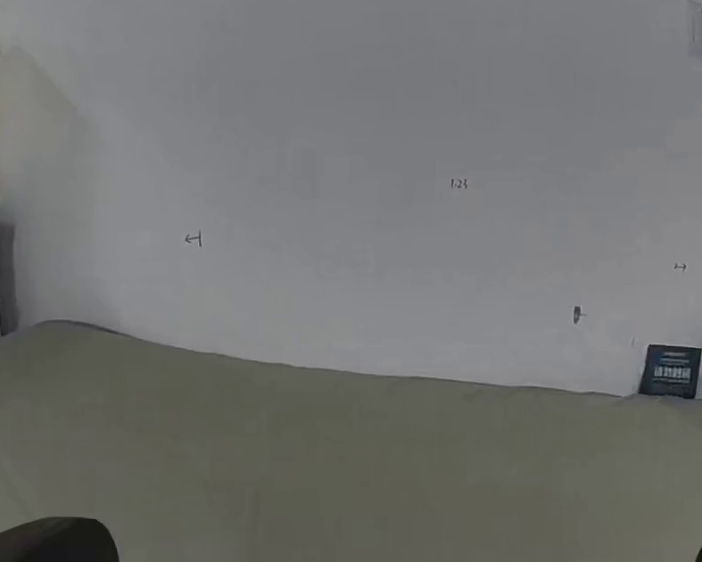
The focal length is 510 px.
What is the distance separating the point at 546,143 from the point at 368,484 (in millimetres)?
864

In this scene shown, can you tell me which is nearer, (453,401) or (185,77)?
(453,401)

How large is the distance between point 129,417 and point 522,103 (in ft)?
3.497

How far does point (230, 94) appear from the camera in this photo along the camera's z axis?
1184 millimetres

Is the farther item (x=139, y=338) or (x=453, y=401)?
(x=139, y=338)

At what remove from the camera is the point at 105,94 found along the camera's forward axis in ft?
4.020

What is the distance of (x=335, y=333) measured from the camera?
1.253m

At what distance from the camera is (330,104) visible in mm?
1159

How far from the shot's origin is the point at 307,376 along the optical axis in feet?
3.717

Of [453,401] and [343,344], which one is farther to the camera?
[343,344]

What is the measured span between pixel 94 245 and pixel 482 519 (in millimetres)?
1199

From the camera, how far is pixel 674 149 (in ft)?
3.495

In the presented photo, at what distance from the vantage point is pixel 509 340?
1.205 metres

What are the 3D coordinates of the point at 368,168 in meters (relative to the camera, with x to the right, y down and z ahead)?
(0.039, -0.266, 1.174)

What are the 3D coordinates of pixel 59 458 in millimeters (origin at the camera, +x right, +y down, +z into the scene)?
(-455, 265, 673)

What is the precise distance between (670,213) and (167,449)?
123.1cm

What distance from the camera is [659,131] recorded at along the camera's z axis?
1.063 meters

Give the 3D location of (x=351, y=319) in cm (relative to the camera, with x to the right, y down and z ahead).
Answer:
(-0.1, 9.5, 124.3)

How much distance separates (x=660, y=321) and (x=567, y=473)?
635mm

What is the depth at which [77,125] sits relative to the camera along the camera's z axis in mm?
1251

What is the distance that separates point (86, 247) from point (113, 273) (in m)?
0.113
